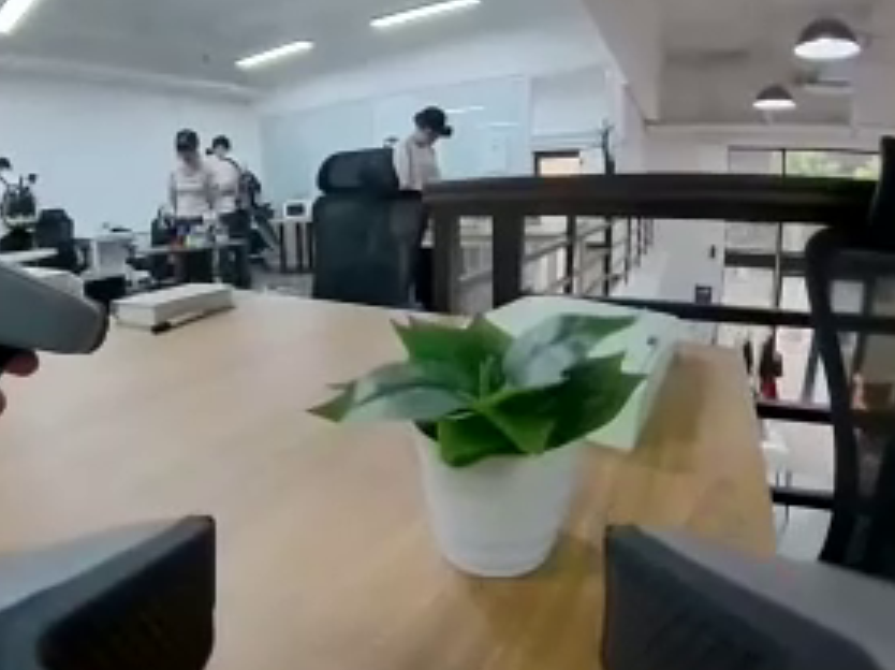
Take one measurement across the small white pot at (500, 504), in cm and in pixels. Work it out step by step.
Physical size ≈ 8.3 cm
Edges: (425, 504), (567, 512)
Size in the image = √((567 − 425)² + (512 − 504)²) = 142 px
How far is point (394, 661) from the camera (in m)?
0.206
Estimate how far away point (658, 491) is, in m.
0.331
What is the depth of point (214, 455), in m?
0.413
